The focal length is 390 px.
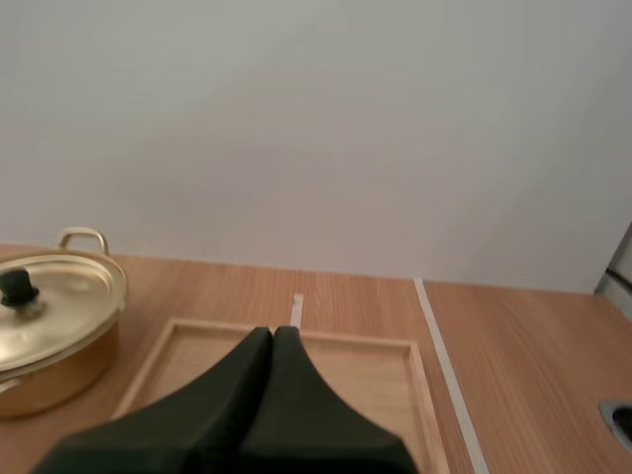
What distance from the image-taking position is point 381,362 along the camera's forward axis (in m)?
0.390

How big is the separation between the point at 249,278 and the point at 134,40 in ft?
0.995

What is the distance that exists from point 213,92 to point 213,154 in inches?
2.84

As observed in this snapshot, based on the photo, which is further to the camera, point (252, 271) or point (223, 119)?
point (252, 271)

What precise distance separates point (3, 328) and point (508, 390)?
45.3 cm

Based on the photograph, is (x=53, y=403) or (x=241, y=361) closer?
(x=241, y=361)

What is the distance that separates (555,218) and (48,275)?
588mm

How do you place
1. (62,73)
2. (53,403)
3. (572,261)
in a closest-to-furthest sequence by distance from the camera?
(53,403) < (62,73) < (572,261)

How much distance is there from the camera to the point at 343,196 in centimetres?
48.6

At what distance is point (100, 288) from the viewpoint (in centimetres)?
36.1

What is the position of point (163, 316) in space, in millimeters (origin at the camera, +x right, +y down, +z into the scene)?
(-178, 87, 437)

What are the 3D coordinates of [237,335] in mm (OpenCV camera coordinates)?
(-84, 99, 397)

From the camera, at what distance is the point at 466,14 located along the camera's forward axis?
38.7 centimetres

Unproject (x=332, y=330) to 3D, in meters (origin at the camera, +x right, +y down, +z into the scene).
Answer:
(0.015, 0.103, 0.439)

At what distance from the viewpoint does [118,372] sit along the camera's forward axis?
1.193ft

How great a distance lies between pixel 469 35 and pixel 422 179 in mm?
161

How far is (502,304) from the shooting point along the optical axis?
0.507 m

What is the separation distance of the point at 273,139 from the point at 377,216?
0.537ft

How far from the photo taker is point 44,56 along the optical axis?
0.413 m

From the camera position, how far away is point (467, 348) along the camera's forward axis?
0.430 metres

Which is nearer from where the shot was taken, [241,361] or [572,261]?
[241,361]

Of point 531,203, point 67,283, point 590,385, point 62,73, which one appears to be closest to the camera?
point 67,283

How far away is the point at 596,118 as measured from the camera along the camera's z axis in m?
0.437
